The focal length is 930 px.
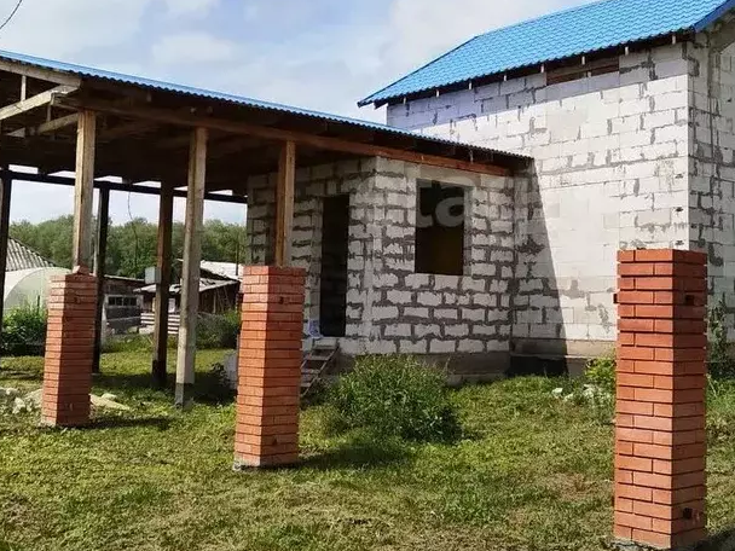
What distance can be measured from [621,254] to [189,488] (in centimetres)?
367

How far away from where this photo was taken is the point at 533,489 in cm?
687

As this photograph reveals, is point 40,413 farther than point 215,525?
Yes

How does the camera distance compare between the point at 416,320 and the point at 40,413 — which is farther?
the point at 416,320

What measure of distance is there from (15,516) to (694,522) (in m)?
4.33

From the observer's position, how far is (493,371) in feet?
45.2

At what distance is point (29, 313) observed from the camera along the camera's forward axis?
21690 millimetres

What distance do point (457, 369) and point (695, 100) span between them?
4985mm

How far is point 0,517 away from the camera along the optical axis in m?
6.50

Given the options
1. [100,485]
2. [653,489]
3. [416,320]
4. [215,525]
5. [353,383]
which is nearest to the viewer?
[653,489]

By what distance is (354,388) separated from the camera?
9847 millimetres

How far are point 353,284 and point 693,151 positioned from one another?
193 inches

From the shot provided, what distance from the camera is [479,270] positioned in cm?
1369

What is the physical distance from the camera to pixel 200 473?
757 cm

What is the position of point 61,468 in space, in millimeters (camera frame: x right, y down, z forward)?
(-2444, 1534, 7932)

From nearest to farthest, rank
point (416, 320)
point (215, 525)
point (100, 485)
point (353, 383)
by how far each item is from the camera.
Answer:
point (215, 525), point (100, 485), point (353, 383), point (416, 320)

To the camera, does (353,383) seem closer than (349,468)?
No

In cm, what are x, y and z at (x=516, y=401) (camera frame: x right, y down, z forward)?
(182, 153, 1138)

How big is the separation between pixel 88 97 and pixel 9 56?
1616 millimetres

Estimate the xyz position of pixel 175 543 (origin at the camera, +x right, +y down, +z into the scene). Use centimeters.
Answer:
(-110, 155, 573)

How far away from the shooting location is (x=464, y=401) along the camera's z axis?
1141 cm

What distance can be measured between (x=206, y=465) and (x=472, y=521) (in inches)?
108

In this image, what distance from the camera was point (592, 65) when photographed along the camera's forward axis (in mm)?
13330
